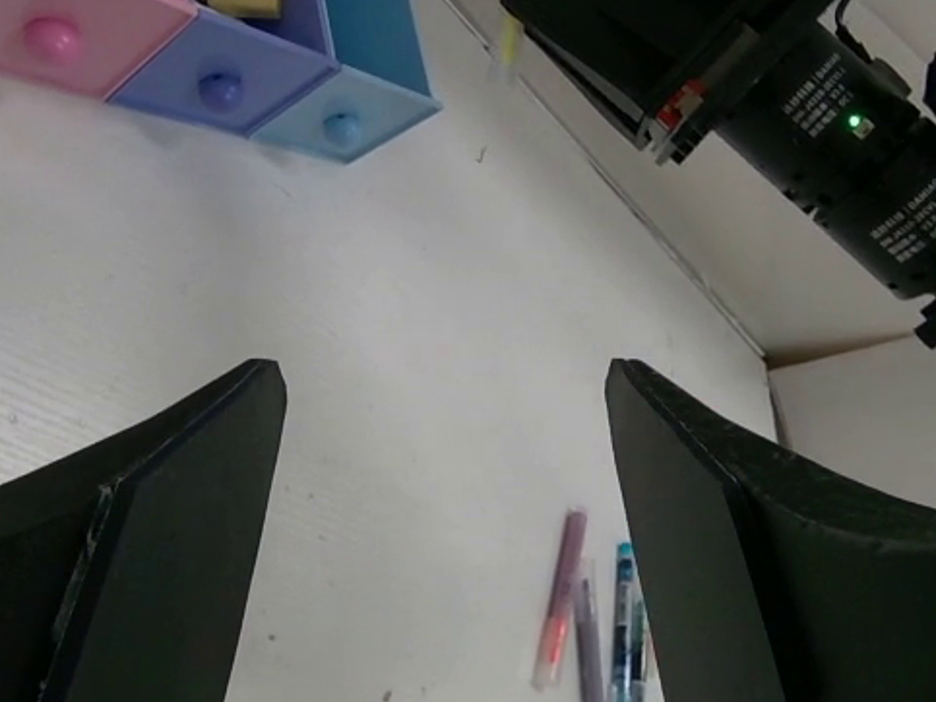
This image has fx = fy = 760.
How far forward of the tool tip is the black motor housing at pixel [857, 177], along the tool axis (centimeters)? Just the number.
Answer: 12.9
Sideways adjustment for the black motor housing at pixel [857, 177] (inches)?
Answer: right by 5.9
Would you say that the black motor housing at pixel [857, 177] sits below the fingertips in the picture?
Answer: no
